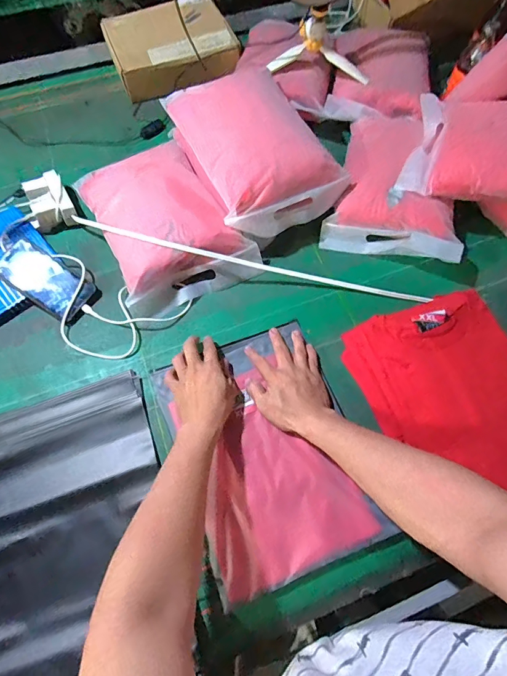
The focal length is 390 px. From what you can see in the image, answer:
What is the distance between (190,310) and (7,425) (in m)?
0.328

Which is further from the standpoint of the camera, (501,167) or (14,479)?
(501,167)

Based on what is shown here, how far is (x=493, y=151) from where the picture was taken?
0.634m

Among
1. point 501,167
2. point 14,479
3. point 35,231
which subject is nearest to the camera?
point 14,479

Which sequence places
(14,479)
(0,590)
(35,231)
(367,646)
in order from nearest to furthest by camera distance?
(367,646)
(0,590)
(14,479)
(35,231)

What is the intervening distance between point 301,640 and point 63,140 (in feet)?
3.307

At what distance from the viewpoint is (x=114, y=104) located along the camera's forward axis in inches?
33.85

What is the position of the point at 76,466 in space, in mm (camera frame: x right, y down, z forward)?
(-259, 188, 568)

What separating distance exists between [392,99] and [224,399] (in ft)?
2.316

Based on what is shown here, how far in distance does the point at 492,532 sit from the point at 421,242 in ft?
1.556

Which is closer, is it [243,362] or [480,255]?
[243,362]

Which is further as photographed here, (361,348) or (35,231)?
(35,231)

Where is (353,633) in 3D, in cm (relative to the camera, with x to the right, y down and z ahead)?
(10.5, 31.0, 40.8)

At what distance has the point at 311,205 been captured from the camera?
674mm

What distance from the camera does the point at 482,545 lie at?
329 millimetres

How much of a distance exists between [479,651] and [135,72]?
1.019m

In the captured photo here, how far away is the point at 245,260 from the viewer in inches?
26.25

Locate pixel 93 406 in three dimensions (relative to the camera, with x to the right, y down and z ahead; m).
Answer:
(-0.249, 0.106, 0.602)

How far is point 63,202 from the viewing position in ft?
2.296

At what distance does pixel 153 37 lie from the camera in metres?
0.819

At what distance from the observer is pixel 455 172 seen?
25.50 inches

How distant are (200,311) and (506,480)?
0.500 m

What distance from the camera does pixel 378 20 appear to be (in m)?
0.983
